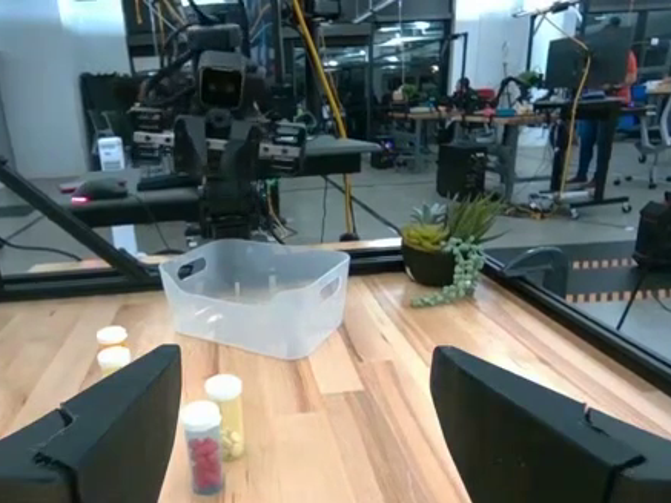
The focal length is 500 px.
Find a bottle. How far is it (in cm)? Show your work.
Location: (198, 414)
Endpoints: (200, 400), (204, 494)
Size in pixels = √((204 − 200)² + (494 − 400)²) = 94 px
Real size ≈ 6.7 cm
Depth = focal length × real size / size in pixels = 500 × 6.7 / 94 = 35.6 cm
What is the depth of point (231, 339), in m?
0.55
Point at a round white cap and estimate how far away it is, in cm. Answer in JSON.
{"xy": [112, 335], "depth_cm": 46.3}
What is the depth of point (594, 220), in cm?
385.5
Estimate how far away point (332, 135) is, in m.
1.41
